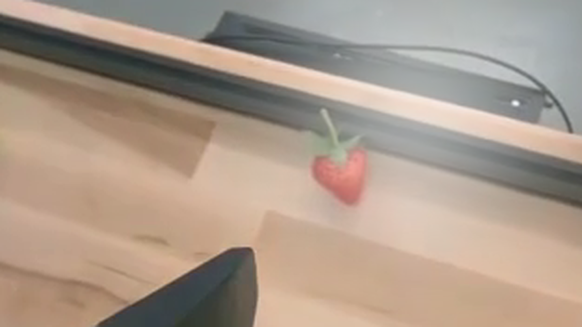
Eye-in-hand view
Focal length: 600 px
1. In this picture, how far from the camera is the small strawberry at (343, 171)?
It's about 34.0 cm away.
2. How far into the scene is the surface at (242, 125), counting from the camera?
About 39.7 cm.
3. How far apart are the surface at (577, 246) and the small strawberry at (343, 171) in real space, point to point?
They're about 13.9 cm apart.
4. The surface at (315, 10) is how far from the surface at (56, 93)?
Looks like 108.5 cm.
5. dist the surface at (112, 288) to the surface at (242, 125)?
12.5 cm or so.
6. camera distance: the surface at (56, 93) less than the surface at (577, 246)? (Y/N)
N.
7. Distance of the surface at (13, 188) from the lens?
About 42.3 cm from the camera.
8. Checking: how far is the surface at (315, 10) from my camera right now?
Roughly 145.6 cm from the viewpoint.
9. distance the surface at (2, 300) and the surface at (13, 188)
Looks like 7.1 cm.
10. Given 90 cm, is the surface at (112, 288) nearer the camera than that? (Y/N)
Y.
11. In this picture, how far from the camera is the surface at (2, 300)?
That's 39.7 cm.
